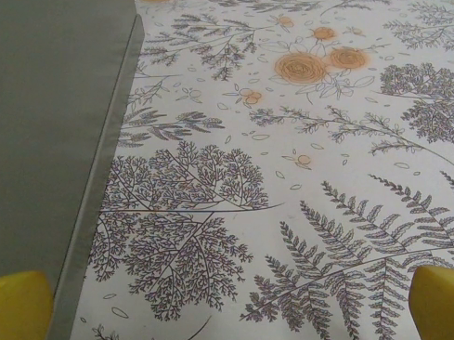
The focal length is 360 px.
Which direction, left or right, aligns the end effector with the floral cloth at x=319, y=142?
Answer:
Right
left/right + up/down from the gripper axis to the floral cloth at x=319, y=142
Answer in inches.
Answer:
Right by 2.4 inches, down by 0.9 inches
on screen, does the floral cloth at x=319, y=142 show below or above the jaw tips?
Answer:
Above
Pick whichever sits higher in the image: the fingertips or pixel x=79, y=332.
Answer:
The fingertips
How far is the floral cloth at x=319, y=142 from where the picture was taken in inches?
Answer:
~9.1 inches
